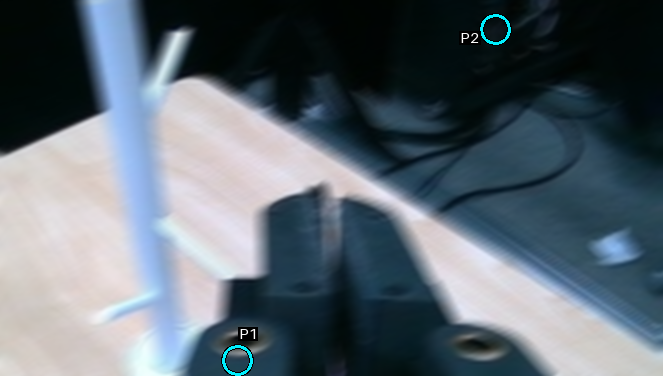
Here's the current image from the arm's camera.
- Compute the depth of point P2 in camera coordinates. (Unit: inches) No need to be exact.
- Looks like 67 inches.
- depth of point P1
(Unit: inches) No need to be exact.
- The depth is 3 inches.
